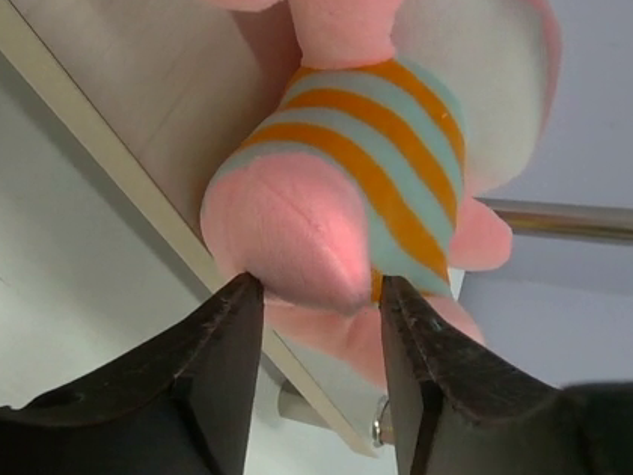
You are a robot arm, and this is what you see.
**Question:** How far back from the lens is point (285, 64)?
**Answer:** 21.2 cm

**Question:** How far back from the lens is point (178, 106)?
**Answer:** 16.8 cm

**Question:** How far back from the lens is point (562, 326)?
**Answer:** 73.9 cm

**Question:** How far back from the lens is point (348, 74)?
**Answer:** 16.7 cm

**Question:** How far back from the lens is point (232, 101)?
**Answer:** 18.9 cm

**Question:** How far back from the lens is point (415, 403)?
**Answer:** 8.2 cm

